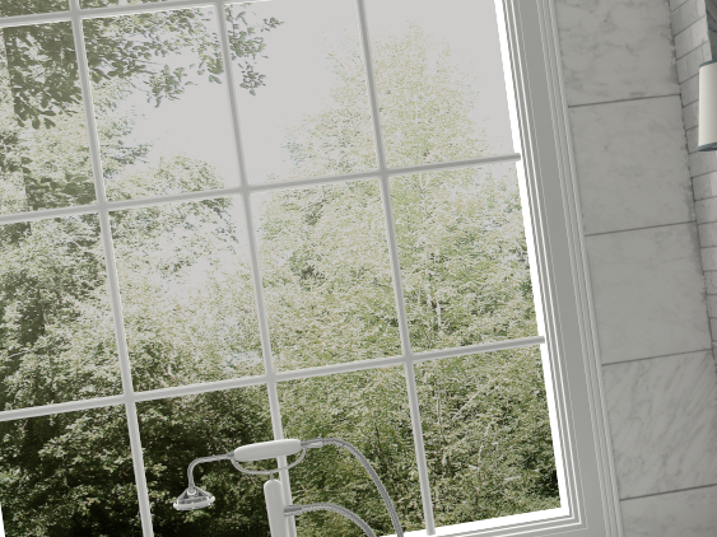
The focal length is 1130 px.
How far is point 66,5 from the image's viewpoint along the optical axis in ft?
26.8

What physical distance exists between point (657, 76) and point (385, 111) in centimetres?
517

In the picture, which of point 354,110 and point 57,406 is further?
point 354,110

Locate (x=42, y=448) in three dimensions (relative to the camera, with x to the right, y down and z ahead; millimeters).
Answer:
(-2203, 1266, 8103)

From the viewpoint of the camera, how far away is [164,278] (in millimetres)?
8152

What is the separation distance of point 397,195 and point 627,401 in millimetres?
5197

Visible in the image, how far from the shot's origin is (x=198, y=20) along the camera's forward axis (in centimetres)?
819

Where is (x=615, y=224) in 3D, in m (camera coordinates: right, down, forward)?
(0.72, -0.12, 3.13)

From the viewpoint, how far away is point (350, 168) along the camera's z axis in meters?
8.21

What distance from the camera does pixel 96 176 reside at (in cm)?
311

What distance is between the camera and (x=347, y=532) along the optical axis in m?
8.17

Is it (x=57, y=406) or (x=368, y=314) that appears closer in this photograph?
(x=57, y=406)

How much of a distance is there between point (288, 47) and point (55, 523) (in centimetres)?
375

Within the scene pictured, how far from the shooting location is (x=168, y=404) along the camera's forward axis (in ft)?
26.7

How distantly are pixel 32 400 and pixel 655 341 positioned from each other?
5.91m

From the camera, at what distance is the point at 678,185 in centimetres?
314

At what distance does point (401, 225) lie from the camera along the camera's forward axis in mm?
8222

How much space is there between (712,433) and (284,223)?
17.5ft

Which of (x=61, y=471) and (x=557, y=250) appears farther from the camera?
(x=61, y=471)

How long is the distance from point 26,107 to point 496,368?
3.81 meters

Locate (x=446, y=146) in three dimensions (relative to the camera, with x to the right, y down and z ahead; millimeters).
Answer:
(645, -888, 8239)
